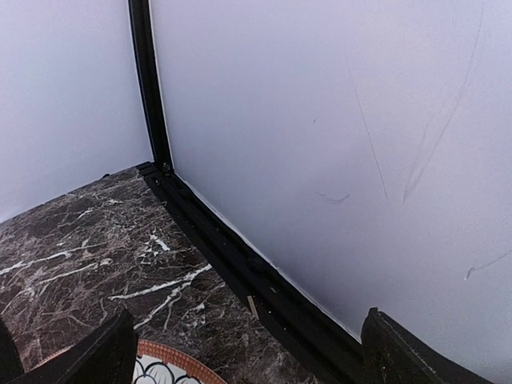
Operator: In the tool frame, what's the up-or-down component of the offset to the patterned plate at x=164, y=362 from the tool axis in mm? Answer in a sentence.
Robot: The patterned plate at x=164, y=362 is 98 mm down.
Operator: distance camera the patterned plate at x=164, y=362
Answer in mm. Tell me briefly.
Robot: Maybe 169 mm.
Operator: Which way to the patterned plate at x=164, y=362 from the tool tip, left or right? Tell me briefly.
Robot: Confirmed: left.
